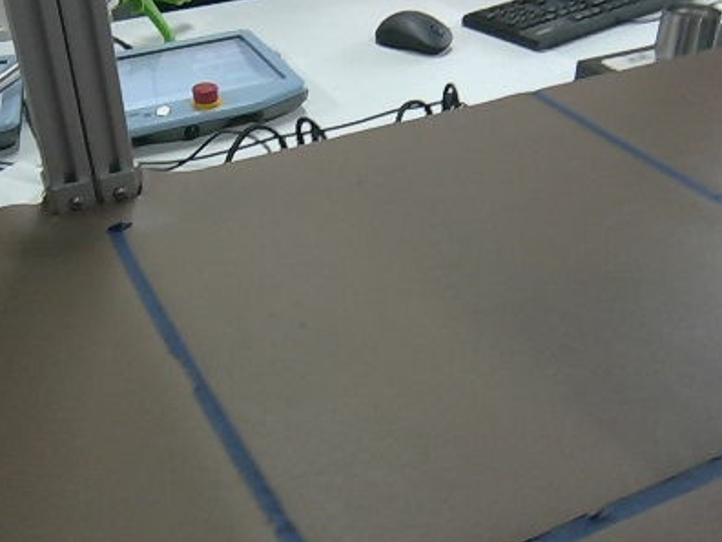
camera range to the spot at pixel x=374, y=418 - 44.0 cm
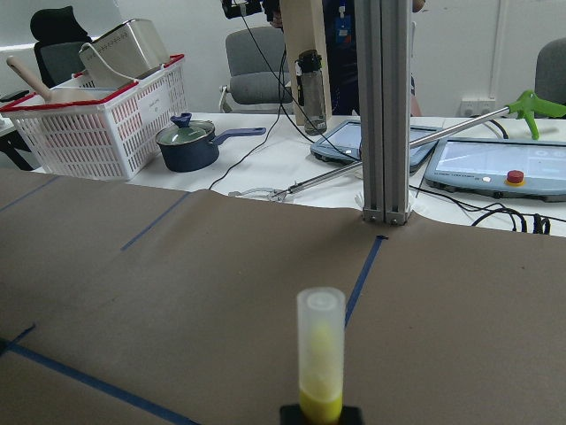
camera range to the spot at pixel x=402, y=397 - 39.6 cm
